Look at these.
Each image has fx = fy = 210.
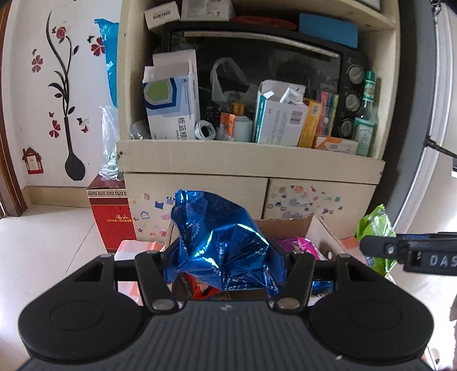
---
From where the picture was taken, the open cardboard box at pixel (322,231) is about 37.5 centimetres away.
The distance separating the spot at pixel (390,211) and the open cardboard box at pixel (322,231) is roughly 23.8 centimetres.
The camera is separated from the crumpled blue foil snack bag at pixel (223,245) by 12.1 centimetres.
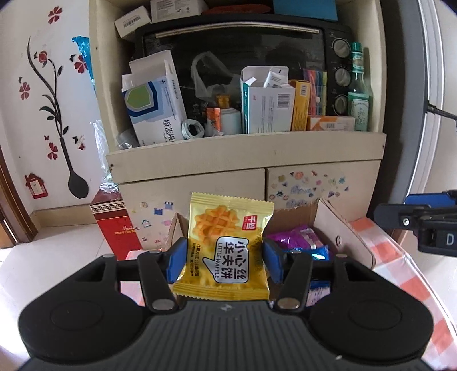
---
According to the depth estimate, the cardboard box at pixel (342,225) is 31.5 centimetres from the camera.
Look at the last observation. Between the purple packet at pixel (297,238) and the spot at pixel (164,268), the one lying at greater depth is the purple packet at pixel (297,238).
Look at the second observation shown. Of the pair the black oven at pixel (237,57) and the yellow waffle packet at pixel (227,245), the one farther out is the black oven.
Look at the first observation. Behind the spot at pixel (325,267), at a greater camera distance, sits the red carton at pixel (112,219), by 51.3 centimetres.
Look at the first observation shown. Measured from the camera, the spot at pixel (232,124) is 34.5 centimetres away.
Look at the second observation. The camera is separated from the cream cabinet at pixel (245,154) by 33.8 centimetres.
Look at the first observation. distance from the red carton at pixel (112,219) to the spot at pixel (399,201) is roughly 81.4 centimetres
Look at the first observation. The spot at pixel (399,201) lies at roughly 39.0 centimetres from the camera.
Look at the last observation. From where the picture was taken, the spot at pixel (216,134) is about 33.8 centimetres away.
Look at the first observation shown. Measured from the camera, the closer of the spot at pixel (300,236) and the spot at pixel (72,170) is the spot at pixel (300,236).
